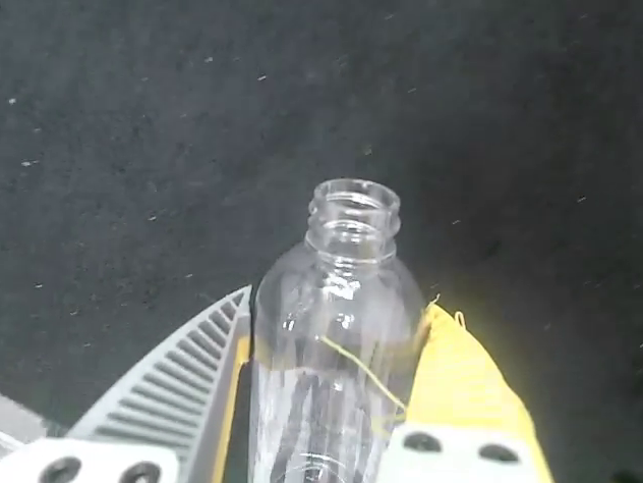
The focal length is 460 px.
A string stretched from point (622, 204) to point (145, 52) would measure 0.177 meters.
The scene depth at point (232, 381) is 0.104 meters.
The real-world distance between point (134, 47) and point (16, 250) is approximately 0.096 meters.
The vector from point (232, 381) to point (487, 430) has a length of 0.054 meters.
